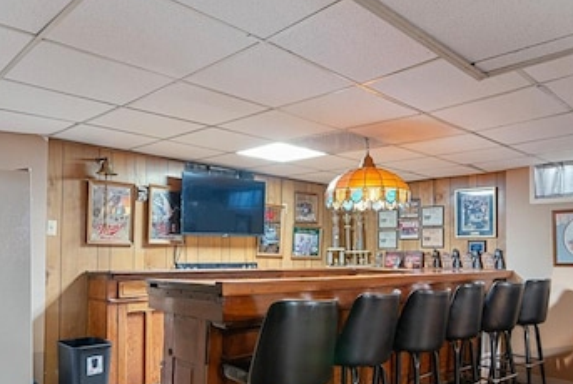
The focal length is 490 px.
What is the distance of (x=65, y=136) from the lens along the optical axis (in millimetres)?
4043

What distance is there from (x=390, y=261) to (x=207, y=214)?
254cm

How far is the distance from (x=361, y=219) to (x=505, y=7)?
4795mm

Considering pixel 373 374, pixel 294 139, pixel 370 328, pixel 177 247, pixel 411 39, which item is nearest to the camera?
pixel 411 39

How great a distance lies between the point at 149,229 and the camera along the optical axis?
4.65 meters

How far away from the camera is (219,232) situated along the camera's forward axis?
5013 mm

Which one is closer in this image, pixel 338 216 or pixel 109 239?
pixel 109 239

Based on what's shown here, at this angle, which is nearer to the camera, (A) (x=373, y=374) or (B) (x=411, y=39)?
(B) (x=411, y=39)

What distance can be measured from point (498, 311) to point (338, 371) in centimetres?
148

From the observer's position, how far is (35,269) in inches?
153

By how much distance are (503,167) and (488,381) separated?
2.34 meters

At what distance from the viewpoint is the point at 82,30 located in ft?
7.13

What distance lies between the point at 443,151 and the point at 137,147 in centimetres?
272

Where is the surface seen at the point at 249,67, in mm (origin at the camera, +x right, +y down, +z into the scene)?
(-180, -607, 2536)

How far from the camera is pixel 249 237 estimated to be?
18.1ft

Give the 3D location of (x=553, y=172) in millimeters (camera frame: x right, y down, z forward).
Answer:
(2719, -177, 4909)

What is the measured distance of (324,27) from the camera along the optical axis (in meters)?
2.09

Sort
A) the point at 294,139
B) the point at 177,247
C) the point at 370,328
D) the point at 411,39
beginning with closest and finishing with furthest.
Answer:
the point at 411,39
the point at 370,328
the point at 294,139
the point at 177,247

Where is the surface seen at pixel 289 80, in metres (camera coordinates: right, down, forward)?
(0.02, -0.58, 2.71)

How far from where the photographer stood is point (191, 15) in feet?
6.62

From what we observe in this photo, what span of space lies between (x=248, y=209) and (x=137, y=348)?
1888 mm

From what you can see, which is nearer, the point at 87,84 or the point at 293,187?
the point at 87,84

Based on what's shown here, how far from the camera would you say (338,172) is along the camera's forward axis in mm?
5601
